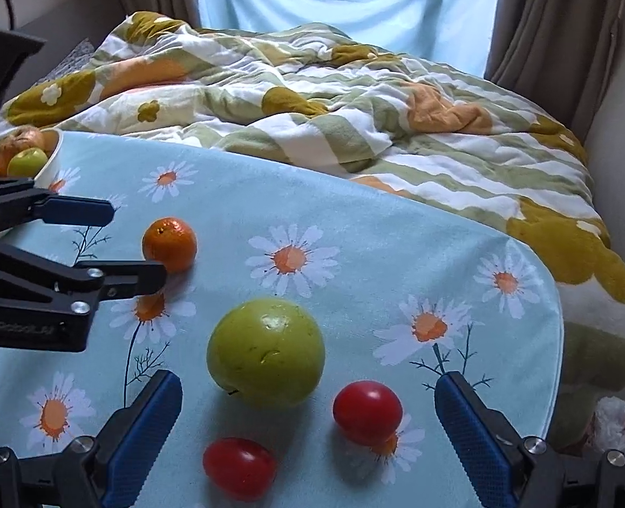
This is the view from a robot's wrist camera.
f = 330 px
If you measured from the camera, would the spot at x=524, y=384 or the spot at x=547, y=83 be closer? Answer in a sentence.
When the spot at x=524, y=384 and the spot at x=547, y=83 are compared by distance to the camera, the closer is the spot at x=524, y=384.
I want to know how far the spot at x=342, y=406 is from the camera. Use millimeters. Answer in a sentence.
The depth of the spot at x=342, y=406 is 141 millimeters.
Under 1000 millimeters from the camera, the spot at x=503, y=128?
yes
